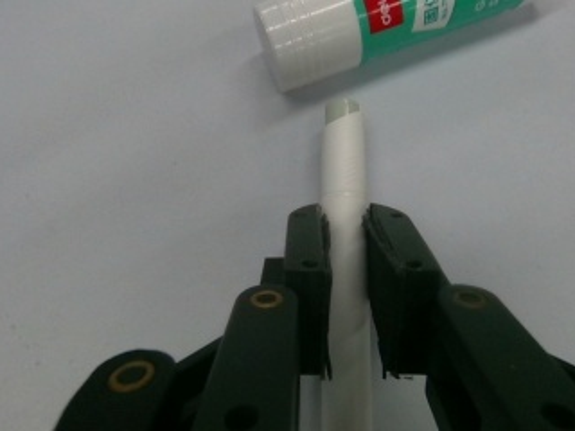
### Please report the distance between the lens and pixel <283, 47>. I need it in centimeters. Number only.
10.9

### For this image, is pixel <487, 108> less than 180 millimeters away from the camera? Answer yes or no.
yes

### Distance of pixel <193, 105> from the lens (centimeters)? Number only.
13.0

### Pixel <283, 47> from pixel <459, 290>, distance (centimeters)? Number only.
7.9

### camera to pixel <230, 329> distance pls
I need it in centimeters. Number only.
6.4

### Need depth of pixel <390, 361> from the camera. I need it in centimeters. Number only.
7.8

